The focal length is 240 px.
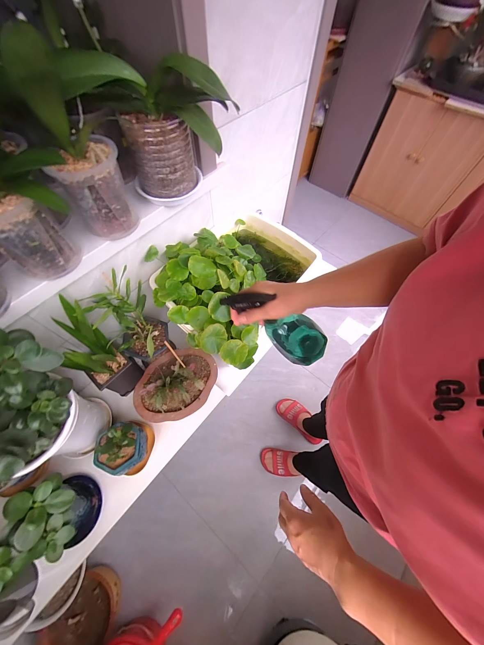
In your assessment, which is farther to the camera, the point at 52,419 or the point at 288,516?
the point at 52,419

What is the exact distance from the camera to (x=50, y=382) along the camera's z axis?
474 millimetres

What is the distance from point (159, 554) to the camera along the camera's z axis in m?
0.957

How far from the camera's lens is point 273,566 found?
2.984 ft

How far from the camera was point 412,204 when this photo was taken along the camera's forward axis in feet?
5.481

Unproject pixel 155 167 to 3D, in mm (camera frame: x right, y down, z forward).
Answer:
(-193, -347, 539)

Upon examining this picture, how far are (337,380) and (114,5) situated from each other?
2.837ft

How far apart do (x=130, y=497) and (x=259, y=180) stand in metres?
1.298

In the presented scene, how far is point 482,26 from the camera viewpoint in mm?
1149

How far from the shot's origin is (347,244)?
6.722 ft

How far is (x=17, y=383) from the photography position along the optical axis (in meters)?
0.397

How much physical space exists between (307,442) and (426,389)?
3.581 ft

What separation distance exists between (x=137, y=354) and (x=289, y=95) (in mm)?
1056

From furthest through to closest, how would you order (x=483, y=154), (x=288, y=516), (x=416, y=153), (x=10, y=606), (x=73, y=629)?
1. (x=416, y=153)
2. (x=483, y=154)
3. (x=73, y=629)
4. (x=10, y=606)
5. (x=288, y=516)

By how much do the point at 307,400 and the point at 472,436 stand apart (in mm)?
1169

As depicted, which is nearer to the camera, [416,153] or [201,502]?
[201,502]

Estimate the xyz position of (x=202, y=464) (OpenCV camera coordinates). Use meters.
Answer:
(-0.177, 0.643, 1.088)

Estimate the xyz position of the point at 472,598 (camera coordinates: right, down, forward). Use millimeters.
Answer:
(138, 165, 144)

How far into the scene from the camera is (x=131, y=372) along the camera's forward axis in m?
0.855

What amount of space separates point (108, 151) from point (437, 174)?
6.340ft

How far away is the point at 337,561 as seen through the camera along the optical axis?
0.288 metres

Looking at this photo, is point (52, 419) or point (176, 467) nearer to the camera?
point (52, 419)

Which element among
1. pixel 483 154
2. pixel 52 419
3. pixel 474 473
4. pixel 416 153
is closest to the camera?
pixel 474 473
